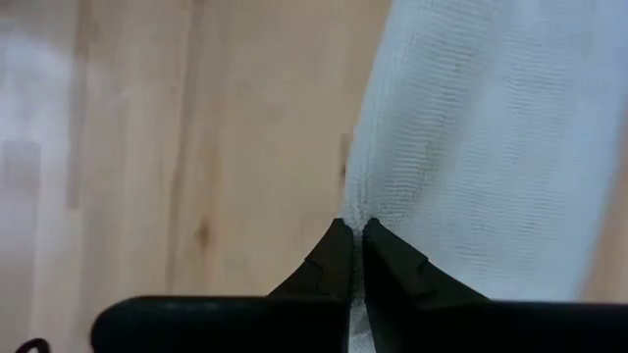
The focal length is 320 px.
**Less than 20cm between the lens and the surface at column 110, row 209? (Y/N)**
N

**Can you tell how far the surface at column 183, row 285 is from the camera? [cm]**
The camera is 24.0cm from the surface at column 183, row 285.

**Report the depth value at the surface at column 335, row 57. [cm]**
It's roughly 21.8cm from the lens.

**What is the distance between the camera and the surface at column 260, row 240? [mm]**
Roughly 225mm.

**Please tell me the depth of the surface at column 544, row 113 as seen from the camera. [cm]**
17.1cm from the camera.

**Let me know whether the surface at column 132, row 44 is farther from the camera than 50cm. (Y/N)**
N

